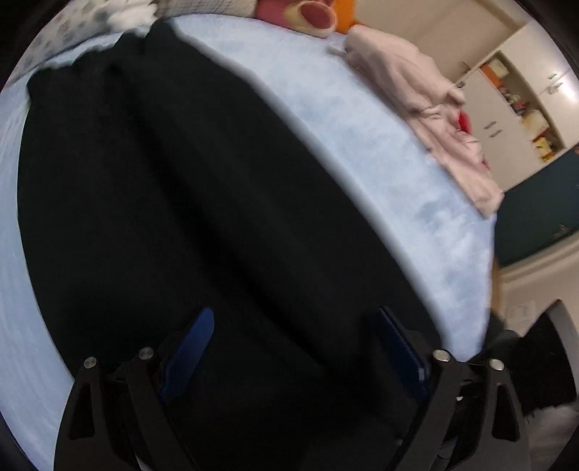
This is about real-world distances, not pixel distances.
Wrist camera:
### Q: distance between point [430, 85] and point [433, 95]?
0.9 in.

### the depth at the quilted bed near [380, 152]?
10.6 in.

